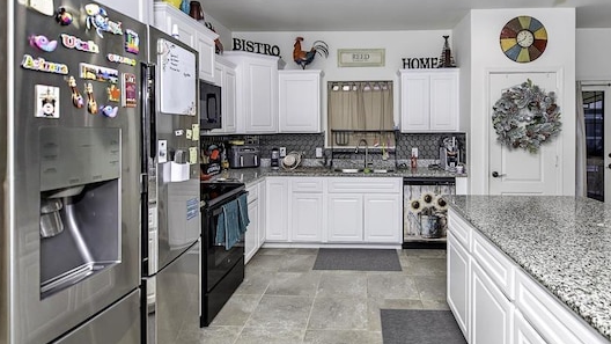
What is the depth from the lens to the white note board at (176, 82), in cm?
162.9
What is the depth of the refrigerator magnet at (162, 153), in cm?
149.2
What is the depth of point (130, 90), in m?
1.288
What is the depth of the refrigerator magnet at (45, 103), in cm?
96.7
